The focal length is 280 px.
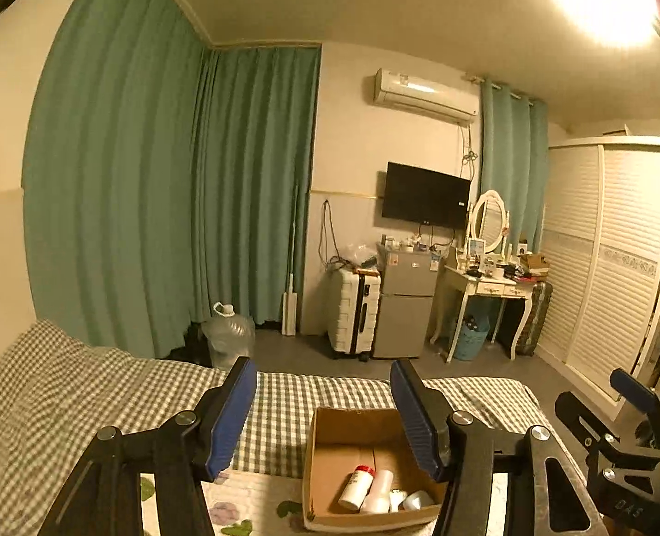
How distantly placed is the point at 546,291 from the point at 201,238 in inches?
112.45

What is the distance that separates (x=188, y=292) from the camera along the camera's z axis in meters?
2.00

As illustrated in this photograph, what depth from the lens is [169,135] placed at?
1438 millimetres

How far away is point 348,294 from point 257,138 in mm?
1352

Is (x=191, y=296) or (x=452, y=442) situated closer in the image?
(x=452, y=442)

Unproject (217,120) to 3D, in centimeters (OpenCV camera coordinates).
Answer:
(-85.9, -117.0, 189.0)

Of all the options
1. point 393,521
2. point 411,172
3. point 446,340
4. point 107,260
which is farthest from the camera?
point 446,340

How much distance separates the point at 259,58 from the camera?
5.883 feet

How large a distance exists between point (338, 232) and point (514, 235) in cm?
157.8

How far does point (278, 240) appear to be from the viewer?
215.9cm

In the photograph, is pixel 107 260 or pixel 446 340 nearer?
pixel 107 260

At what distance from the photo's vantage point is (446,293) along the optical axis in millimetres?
2155

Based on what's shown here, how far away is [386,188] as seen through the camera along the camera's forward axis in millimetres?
2027

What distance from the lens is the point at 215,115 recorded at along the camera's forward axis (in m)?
1.88

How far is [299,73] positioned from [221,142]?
82.8 cm

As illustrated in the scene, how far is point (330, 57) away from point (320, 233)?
1.49 meters

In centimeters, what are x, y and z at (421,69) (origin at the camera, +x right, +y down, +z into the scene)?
(77.9, -170.2, 188.9)

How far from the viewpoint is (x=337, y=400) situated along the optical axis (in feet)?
1.80

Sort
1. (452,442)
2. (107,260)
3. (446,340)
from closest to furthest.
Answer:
(452,442)
(107,260)
(446,340)

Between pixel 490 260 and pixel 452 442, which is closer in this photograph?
pixel 452 442

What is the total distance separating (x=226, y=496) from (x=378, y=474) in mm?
244

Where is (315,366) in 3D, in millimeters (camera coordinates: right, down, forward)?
(-96, 667, 1853)

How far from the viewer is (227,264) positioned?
84.92 inches
